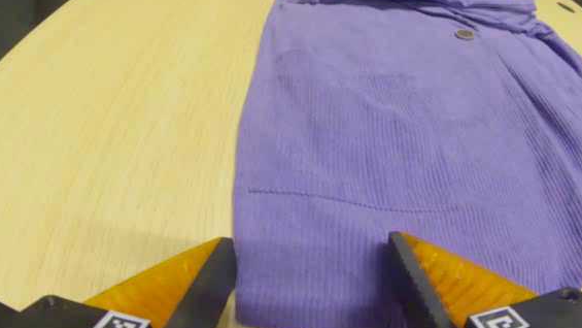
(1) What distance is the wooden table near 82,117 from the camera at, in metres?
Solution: 0.22 m
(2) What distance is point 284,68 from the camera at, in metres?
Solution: 0.27 m
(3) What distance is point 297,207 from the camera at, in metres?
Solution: 0.19 m
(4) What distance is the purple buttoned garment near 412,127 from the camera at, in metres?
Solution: 0.24 m
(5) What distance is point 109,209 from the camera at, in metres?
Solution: 0.18 m
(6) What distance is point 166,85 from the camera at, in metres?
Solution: 0.25 m
